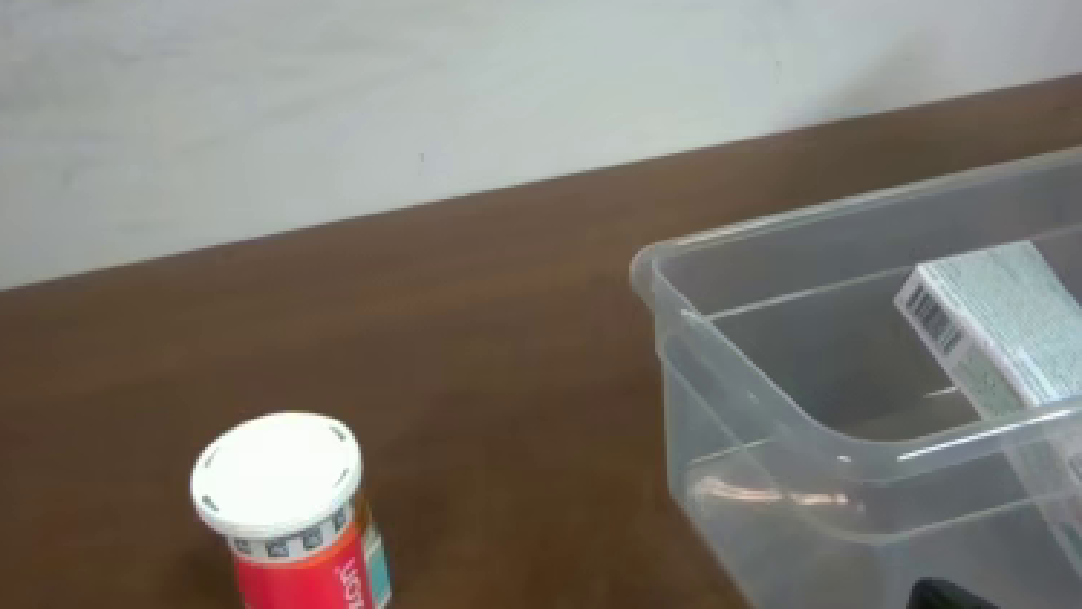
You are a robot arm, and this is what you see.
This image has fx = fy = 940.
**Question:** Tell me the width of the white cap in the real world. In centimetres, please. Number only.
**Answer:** 3.4

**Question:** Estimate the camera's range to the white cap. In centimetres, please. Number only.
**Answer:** 18.3

